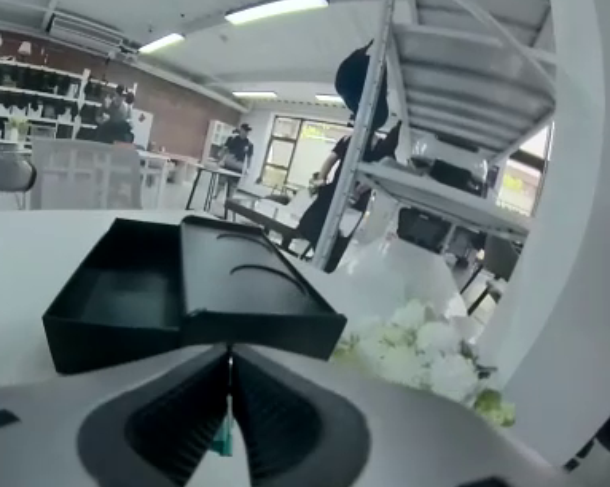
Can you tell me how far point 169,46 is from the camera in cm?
321.9

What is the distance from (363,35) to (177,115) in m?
4.025

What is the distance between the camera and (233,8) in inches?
85.54

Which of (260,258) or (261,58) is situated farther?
(261,58)

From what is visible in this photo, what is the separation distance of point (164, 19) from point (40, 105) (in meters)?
2.445

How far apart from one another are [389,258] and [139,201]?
1504 millimetres

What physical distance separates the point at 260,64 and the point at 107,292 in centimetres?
517.7

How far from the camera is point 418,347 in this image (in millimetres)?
233

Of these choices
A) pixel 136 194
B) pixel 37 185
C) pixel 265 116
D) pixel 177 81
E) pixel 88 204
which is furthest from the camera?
pixel 265 116

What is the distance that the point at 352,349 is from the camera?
0.281 metres

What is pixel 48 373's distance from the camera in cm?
10.9

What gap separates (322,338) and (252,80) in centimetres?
550.5

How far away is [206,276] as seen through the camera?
221 millimetres

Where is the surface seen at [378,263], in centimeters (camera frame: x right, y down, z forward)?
(42.2, 11.5, 141.3)

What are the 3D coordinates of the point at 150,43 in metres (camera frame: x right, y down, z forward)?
(-2.187, -3.138, 2.430)

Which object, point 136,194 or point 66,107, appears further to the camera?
point 66,107

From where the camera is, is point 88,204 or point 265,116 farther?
point 265,116

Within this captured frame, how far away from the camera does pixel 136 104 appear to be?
343.6 cm

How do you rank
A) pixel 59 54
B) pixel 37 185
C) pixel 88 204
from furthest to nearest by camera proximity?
pixel 59 54
pixel 88 204
pixel 37 185

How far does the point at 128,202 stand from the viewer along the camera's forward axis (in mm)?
831

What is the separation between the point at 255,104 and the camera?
5202 mm

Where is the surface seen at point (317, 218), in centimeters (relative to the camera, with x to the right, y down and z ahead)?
(3.8, -7.2, 71.2)

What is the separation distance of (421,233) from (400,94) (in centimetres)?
190.0
